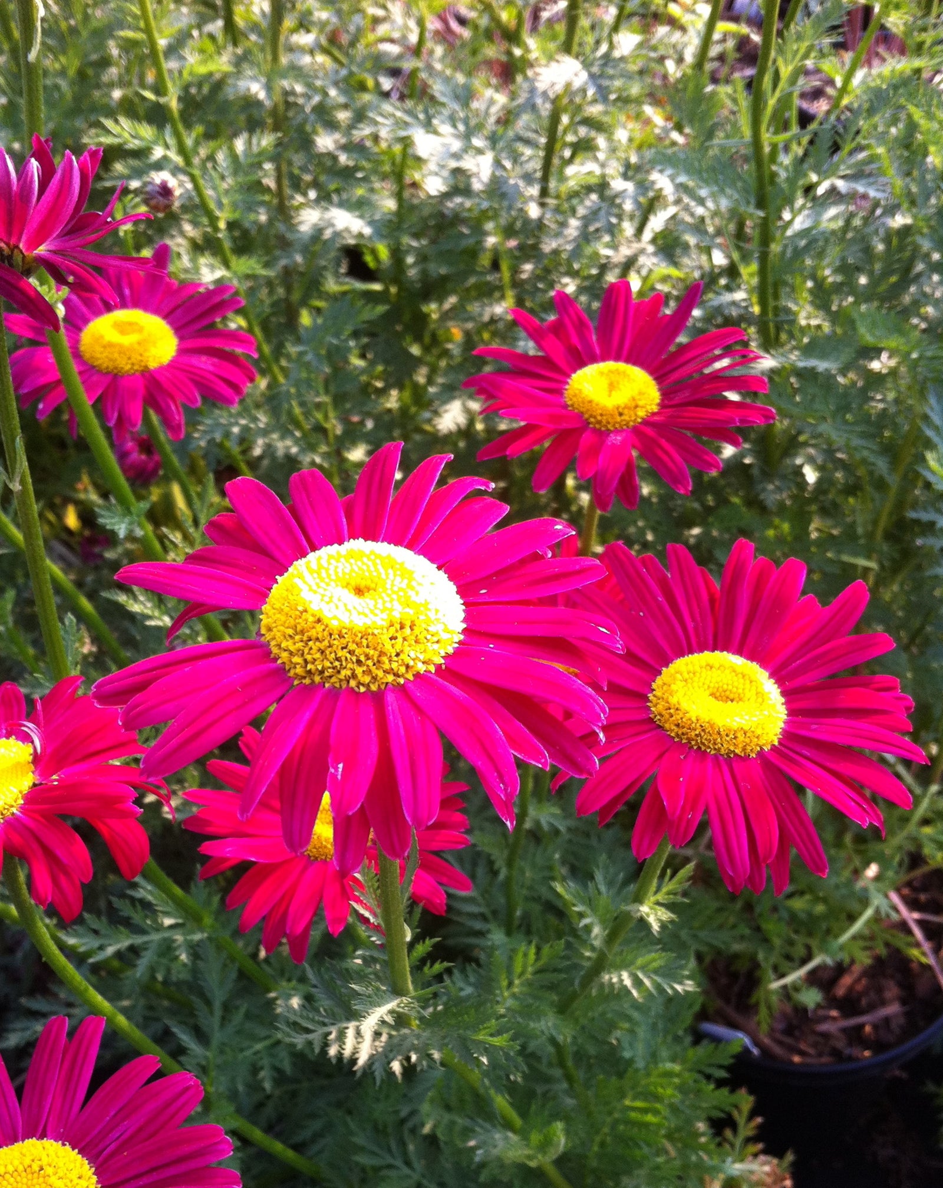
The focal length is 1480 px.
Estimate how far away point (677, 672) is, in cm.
21.6
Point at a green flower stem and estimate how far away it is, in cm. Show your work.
Pixel: (99, 442)
Edges: (46, 331), (155, 559)
Span in the image = sqrt((155 - 46)**2 + (559 - 331)**2) = 253 px
Actual span ~ 3.9 cm
Distance from the camera = focal length * actual span / span in the image = 1480 * 3.9 / 253 = 22.8 cm
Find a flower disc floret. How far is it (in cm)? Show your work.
Pixel: (361, 615)
Edges: (261, 622), (463, 611)
Span in the image = sqrt((463 - 261)**2 + (622 - 611)**2) = 202 px
Actual span ~ 2.4 cm
Distance from the camera = focal length * actual span / span in the image = 1480 * 2.4 / 202 = 17.6 cm
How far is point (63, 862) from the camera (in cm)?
20.8
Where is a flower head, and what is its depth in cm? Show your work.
Pixel: (373, 647)
Edges: (95, 685), (615, 639)
Span in the image = sqrt((615 - 95)**2 + (685 - 639)**2) = 522 px
Actual span ~ 6.3 cm
Distance from the camera = focal length * actual span / span in the image = 1480 * 6.3 / 522 = 17.9 cm
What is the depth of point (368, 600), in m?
0.180
